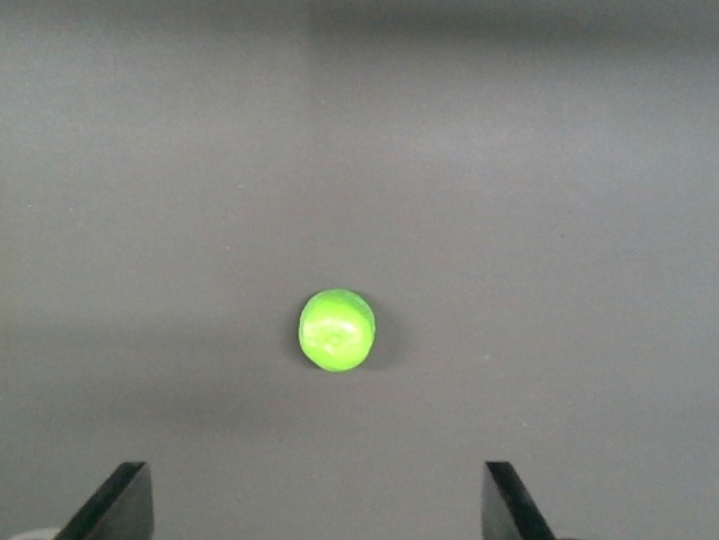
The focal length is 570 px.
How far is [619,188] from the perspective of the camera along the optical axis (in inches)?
22.38

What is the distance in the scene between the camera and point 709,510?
62.0 centimetres

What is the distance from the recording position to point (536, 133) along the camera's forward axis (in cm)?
56.0

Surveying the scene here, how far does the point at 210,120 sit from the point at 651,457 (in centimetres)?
58.5

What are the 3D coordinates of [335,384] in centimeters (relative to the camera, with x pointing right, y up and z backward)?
(-2.6, -12.2, -59.6)

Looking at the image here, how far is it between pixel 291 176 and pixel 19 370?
361 mm

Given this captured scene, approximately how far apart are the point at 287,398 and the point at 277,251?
0.158 m

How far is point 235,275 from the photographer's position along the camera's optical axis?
577mm

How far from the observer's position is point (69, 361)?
58.9 centimetres

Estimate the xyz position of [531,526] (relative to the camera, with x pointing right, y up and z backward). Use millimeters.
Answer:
(36, -53, -115)

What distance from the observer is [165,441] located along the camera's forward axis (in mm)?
603

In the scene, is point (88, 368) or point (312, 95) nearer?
point (312, 95)

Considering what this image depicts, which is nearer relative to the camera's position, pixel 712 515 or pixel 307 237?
pixel 307 237

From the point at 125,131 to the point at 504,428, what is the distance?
49.8 centimetres

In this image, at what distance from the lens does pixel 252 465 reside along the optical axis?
0.608 metres

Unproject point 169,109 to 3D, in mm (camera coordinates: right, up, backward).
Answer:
(-188, 158, -553)

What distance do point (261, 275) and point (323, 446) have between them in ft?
0.647

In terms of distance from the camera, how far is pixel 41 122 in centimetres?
55.3

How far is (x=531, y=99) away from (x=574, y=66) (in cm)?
5.0

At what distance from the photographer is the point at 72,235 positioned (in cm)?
57.0
